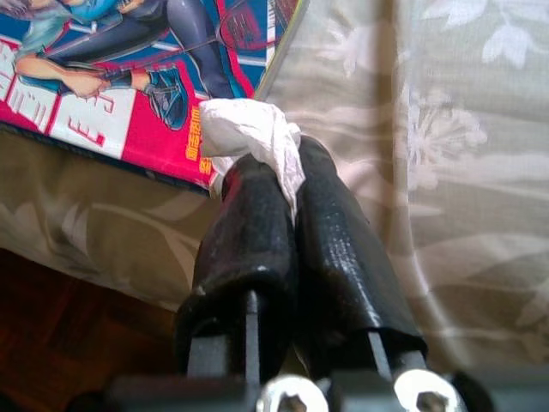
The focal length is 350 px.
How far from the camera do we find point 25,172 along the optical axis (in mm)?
202

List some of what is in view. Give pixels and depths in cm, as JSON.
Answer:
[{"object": "small crumpled white tissue", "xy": [250, 129], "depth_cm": 8.8}]

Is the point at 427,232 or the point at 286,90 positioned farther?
the point at 286,90

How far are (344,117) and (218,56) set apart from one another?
0.08m

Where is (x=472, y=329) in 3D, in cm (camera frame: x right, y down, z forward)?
(8.8, 5.4, 15.0)

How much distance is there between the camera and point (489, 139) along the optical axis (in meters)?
0.17

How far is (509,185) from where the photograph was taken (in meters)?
0.16

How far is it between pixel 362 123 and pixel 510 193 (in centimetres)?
7.7

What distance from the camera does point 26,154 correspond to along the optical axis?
0.655ft

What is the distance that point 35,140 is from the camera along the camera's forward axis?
0.626 feet

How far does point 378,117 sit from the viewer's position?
182 millimetres

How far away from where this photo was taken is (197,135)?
0.562 feet

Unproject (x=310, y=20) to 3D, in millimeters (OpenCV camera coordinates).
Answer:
(23, -111, 205)

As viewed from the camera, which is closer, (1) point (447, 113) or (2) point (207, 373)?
(2) point (207, 373)

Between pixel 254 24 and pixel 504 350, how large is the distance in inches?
7.93

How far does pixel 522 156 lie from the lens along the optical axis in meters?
0.16

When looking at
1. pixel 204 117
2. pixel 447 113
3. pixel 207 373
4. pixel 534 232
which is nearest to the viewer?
pixel 207 373
